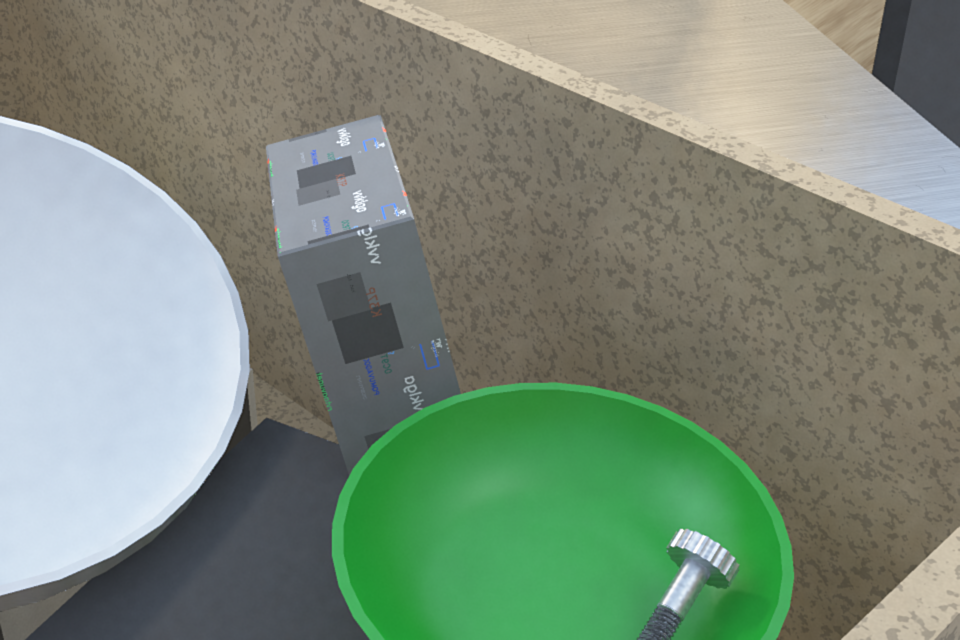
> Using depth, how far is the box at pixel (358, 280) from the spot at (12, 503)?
Around 6.1 inches, point to point.
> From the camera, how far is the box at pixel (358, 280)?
Around 16.0 inches.
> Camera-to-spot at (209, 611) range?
Depth: 15.8 inches.
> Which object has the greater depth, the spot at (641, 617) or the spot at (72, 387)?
The spot at (72, 387) lies farther out.
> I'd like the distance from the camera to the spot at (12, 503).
Roughly 18.5 inches from the viewpoint.
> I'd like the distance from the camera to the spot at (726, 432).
Depth: 18.6 inches.
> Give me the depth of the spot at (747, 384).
It's 18.0 inches away.
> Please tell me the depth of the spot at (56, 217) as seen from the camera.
The spot at (56, 217) sits about 20.4 inches away.
